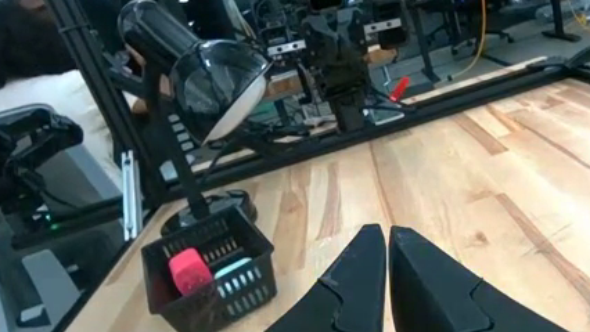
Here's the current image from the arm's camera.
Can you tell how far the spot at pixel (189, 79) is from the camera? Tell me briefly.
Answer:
The spot at pixel (189, 79) has a depth from the camera of 480 mm.
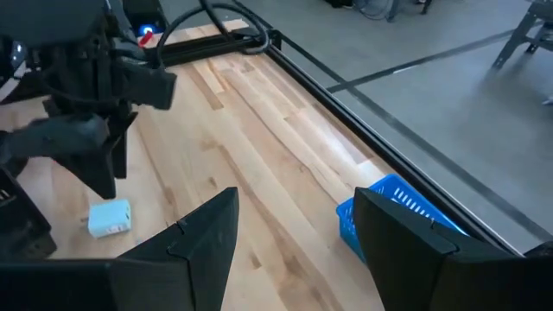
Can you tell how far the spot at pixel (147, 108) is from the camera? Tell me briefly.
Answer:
The spot at pixel (147, 108) has a depth from the camera of 547 mm.
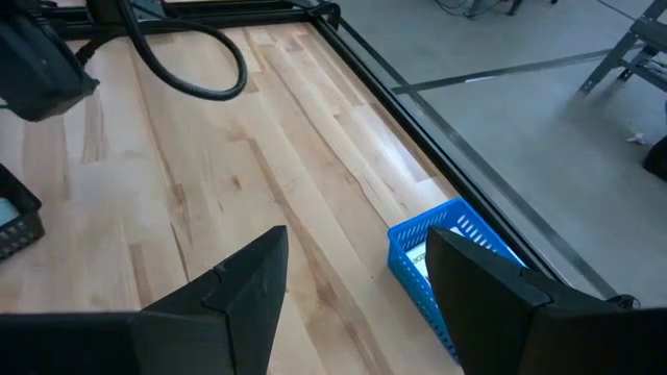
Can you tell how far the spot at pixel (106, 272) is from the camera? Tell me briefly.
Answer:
The spot at pixel (106, 272) has a depth from the camera of 323 mm.
